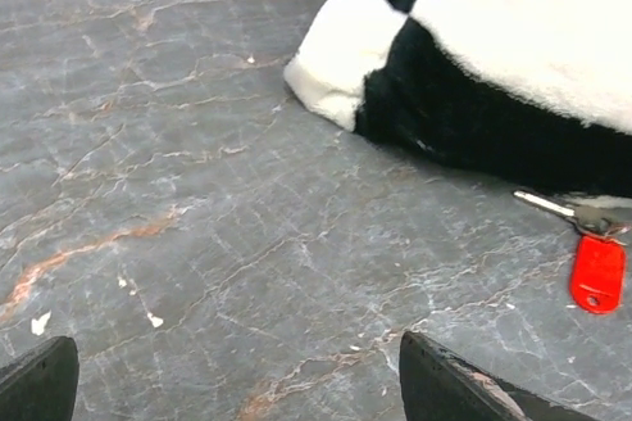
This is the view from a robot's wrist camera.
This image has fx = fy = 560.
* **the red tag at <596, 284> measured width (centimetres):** 2.4
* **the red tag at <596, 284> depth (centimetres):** 26.3
